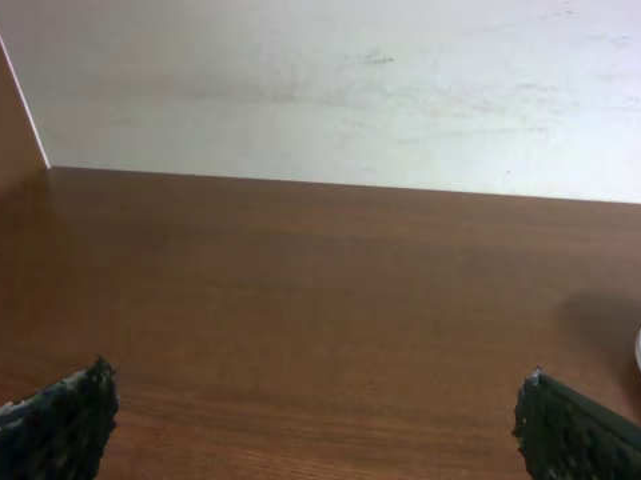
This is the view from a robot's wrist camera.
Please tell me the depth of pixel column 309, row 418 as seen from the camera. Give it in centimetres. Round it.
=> 29 centimetres
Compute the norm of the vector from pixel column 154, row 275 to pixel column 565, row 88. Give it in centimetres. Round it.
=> 52 centimetres
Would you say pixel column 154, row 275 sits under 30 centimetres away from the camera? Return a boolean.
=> false
